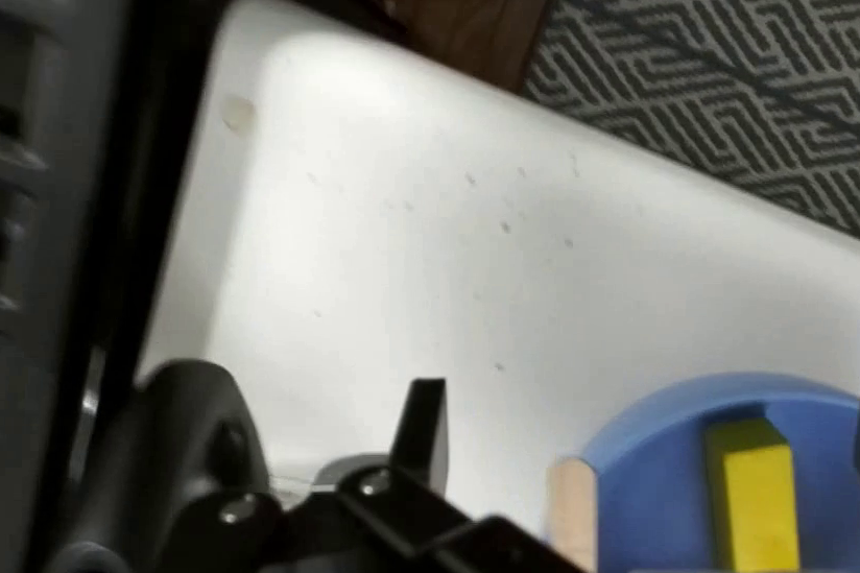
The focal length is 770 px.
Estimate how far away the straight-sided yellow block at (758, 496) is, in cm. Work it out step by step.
Real size: about 3.5 cm
Endpoints: (708, 500), (795, 494)
Size in pixels = sqrt((795 - 708)^2 + (500 - 494)^2) = 87 px
Depth = focal length * real size / size in pixels = 770 * 3.5 / 87 = 31.0 cm
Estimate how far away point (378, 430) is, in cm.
32.4
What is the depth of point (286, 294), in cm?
30.6
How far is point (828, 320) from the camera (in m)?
0.314
